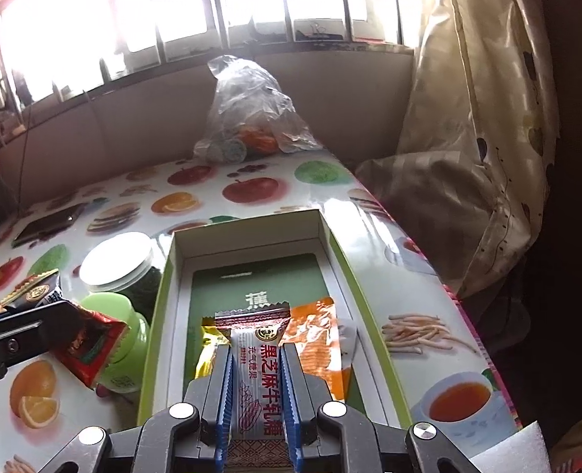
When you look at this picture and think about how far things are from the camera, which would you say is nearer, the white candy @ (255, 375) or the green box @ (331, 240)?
The white candy
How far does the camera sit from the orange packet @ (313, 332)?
About 19.3cm
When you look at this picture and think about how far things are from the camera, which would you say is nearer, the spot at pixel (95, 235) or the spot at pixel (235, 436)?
The spot at pixel (235, 436)
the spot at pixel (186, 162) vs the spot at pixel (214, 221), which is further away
The spot at pixel (186, 162)
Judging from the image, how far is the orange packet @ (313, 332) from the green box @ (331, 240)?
About 9.6cm
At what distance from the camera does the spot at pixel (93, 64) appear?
About 49.7cm
